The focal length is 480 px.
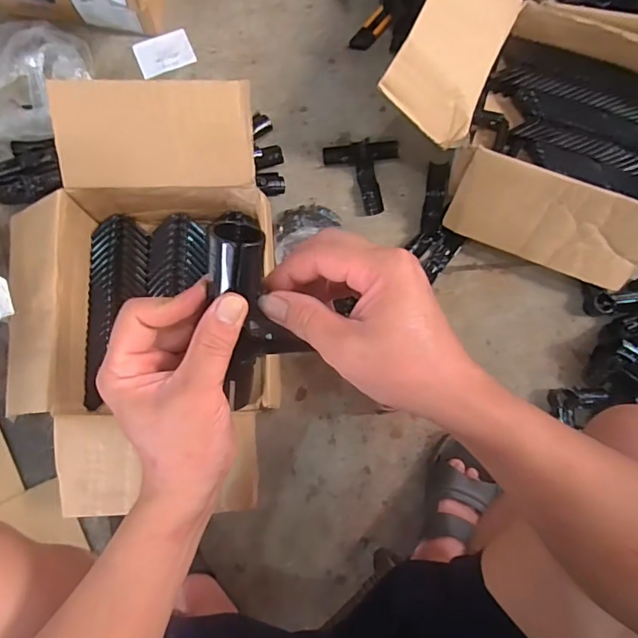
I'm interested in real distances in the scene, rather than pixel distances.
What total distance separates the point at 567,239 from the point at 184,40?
2.426 ft

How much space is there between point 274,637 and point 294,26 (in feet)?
3.141

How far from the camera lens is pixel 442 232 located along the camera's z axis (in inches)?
32.15

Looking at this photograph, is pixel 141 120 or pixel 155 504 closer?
pixel 155 504

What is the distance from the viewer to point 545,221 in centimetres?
75.2

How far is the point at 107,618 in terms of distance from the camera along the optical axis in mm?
274

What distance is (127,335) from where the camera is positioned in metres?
0.283

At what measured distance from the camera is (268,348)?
319 millimetres

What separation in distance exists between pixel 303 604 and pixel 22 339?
57.2 cm

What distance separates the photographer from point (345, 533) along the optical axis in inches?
28.98

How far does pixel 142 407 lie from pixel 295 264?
12.6cm

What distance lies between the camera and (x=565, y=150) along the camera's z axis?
2.593 feet

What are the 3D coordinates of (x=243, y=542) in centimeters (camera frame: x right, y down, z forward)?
(-11.7, 34.9, 72.2)

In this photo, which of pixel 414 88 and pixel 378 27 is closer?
pixel 414 88

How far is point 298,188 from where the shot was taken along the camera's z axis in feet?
2.710

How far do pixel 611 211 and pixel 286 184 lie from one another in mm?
499

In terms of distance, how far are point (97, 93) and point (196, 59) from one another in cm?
29.5

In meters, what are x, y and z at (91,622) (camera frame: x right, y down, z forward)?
(-0.136, 0.182, 0.274)

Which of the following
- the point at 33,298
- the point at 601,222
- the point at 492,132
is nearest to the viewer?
the point at 33,298

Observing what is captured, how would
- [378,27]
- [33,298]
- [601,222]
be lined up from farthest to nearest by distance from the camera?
[378,27] → [601,222] → [33,298]

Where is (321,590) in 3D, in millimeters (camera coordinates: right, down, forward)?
(3, 419, 714)

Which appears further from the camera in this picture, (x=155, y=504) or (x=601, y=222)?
(x=601, y=222)

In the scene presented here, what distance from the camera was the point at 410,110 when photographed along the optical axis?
2.330 feet
